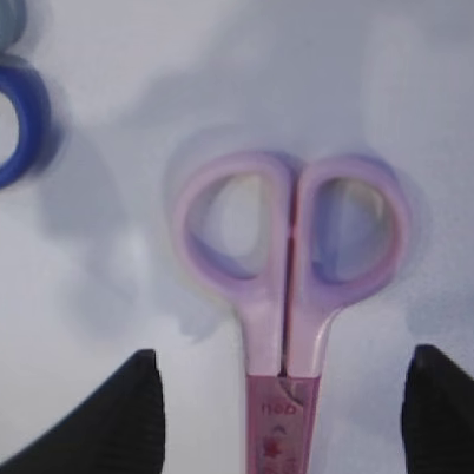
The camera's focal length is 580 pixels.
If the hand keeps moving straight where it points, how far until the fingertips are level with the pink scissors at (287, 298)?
1.9 centimetres
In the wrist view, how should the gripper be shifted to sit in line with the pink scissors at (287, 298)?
0.2 centimetres to the right, then 0.4 centimetres up
